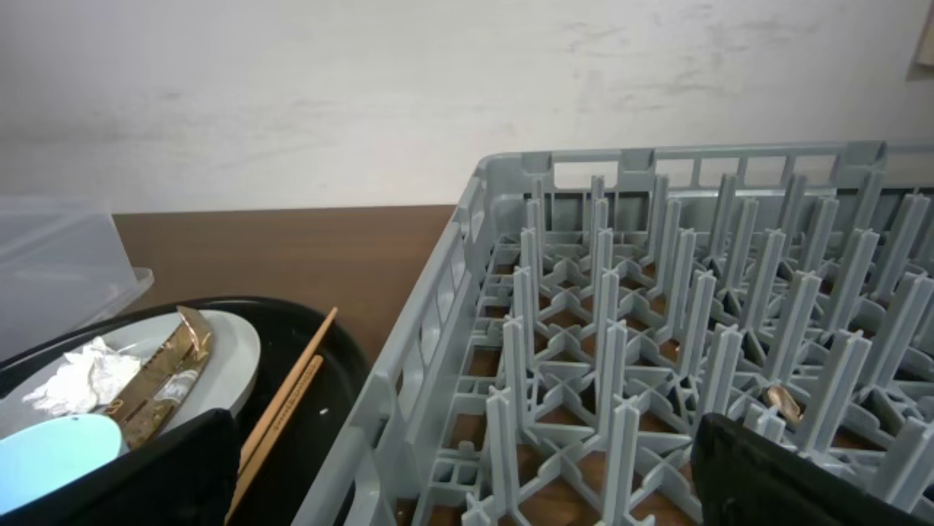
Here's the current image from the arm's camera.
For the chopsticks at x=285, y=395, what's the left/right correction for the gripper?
It's 12.7cm to the left.
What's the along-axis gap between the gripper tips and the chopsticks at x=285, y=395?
That'd be 19.2cm.
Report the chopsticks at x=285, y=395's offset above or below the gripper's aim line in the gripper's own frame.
It's 15.3cm down.
